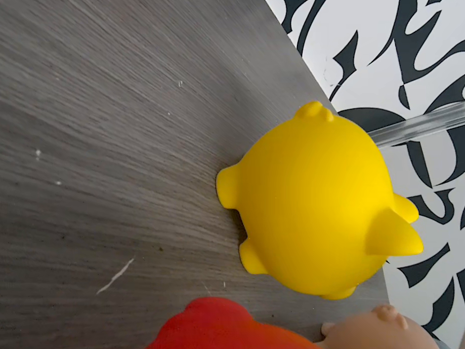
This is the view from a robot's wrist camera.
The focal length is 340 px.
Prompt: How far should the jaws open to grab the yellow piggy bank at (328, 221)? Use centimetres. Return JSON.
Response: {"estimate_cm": 10.7}

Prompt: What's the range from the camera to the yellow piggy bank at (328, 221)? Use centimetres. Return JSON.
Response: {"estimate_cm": 19.2}

